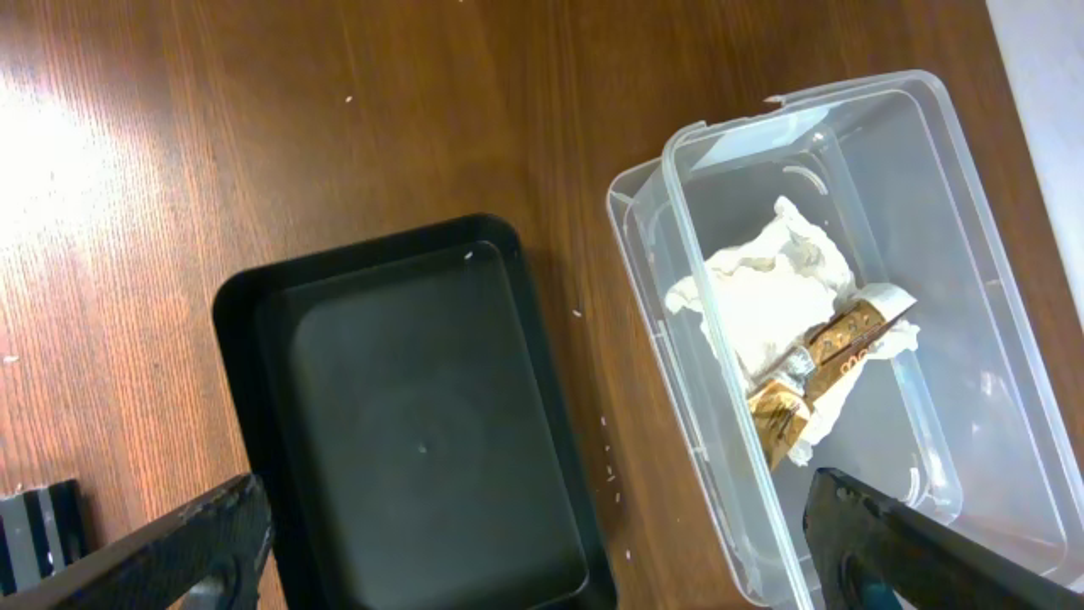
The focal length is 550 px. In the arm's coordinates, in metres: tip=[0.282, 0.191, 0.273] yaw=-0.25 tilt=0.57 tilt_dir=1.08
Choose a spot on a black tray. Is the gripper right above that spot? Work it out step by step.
Black tray: pixel (409, 434)
Spot straight below the gripper: (479, 395)
Offset right in the image: about -0.046 m
Offset up in the image: about -0.026 m
Image right, in the arm's axes = (cos(yaw), sin(yaw)) = (cos(-0.25), sin(-0.25)) = (0.969, -0.247)
Image up, in the arm's axes = (-sin(yaw), cos(yaw)) = (0.247, 0.969)
Move = offset right * image right + offset up * image up = -0.046 * (0.969, -0.247) + (-0.026) * (0.247, 0.969) = (-0.051, -0.014) m
Target = tip + move = (0.282, 0.191) + (-0.051, -0.014) = (0.231, 0.177) m
Distance to move = sqrt((-0.051)^2 + (-0.014)^2) = 0.053 m
Lined up (within 0.02 m)? 0.053 >= 0.02, so no
